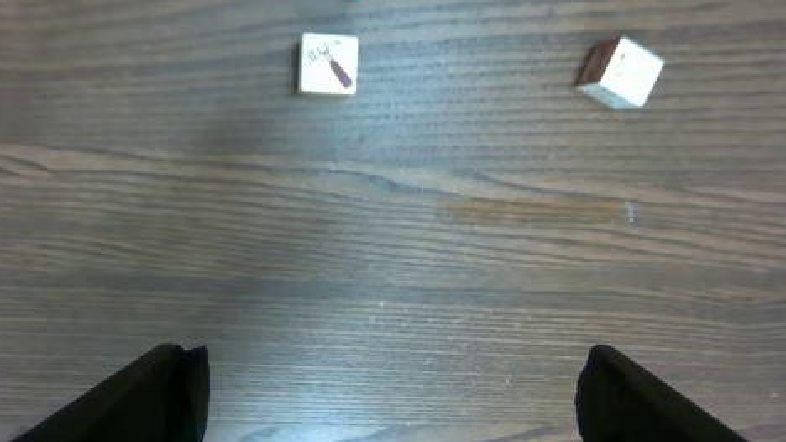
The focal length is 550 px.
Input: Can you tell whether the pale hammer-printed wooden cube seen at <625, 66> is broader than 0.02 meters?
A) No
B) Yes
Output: B) Yes
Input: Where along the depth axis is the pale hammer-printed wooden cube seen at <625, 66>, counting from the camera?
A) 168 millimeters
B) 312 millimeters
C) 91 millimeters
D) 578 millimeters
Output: B) 312 millimeters
